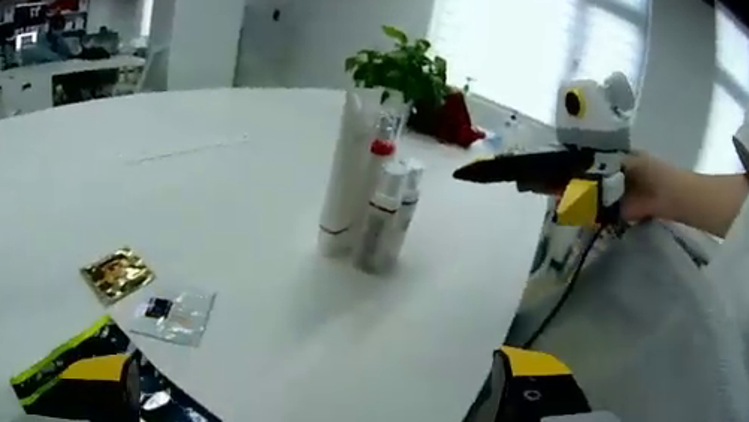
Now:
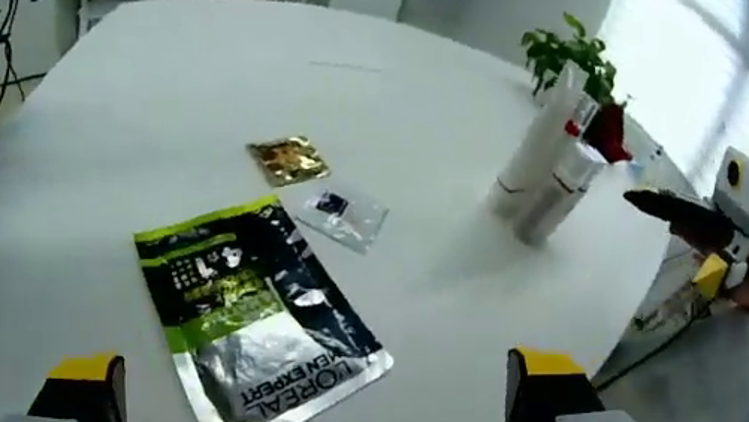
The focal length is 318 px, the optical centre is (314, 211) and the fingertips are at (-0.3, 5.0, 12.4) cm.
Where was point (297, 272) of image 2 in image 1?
[140, 381]
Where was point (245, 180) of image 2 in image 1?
[84, 304]
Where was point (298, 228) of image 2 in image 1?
[132, 340]
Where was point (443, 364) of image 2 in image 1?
out of view
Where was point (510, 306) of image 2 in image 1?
[366, 342]
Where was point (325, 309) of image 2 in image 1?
[172, 406]
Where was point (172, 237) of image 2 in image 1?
[38, 374]
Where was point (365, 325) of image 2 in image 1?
[212, 413]
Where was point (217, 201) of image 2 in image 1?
[64, 331]
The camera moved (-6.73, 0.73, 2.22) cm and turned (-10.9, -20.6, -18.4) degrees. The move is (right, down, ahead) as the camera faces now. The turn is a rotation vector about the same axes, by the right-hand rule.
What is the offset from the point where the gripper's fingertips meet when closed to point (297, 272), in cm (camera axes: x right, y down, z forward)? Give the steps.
In image 1: (140, 381)
Lens distortion: too large to triangulate
Depth ≈ 21.4 cm
Right of the camera = (x - centre x) * depth / focal length = (297 - 314) * 21.4 / 318 = -1.1 cm
Down from the camera = (y - centre y) * depth / focal length = (272 - 211) * 21.4 / 318 = 4.1 cm
From the fingertips = (right, down, depth) - fingertips = (-1.1, 4.1, 21.4) - (-0.3, 5.0, 12.4) = (-0.8, -0.9, 9.0) cm
Is that point where the fingertips would close? no
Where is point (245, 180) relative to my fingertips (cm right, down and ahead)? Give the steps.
In image 1: (84, 304)
Lens distortion: too large to triangulate
Depth ≈ 27.0 cm
Right of the camera ≈ -6.0 cm
Down from the camera ≈ -2.7 cm
From the fingertips = (right, down, depth) - fingertips = (-6.0, -2.7, 27.0) - (-0.3, 5.0, 12.4) = (-5.7, -7.7, 14.6) cm
Is that point where the fingertips would close? no
